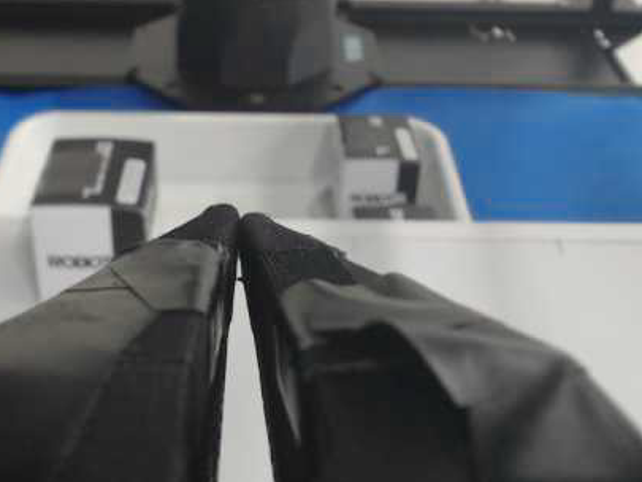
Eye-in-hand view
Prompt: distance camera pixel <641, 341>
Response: The depth is 442 millimetres.

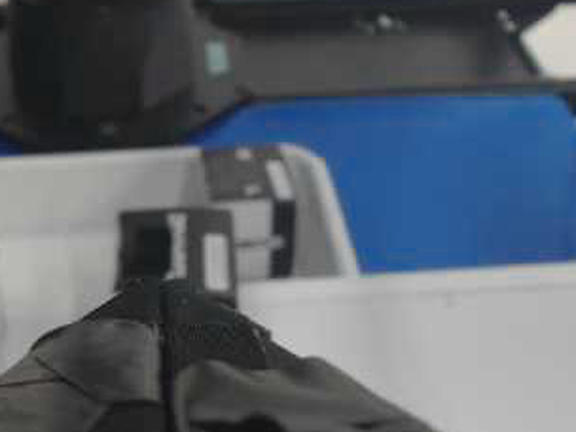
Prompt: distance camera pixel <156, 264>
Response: The depth is 452 millimetres.

